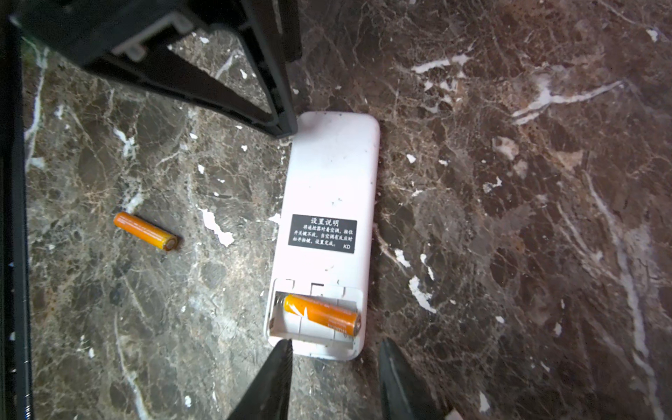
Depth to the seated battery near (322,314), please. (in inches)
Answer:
4.7
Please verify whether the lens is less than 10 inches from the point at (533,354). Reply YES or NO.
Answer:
YES
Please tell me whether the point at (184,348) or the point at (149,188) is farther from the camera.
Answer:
point at (149,188)
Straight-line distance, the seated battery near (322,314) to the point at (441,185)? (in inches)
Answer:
4.0
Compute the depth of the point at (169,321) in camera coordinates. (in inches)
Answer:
5.9
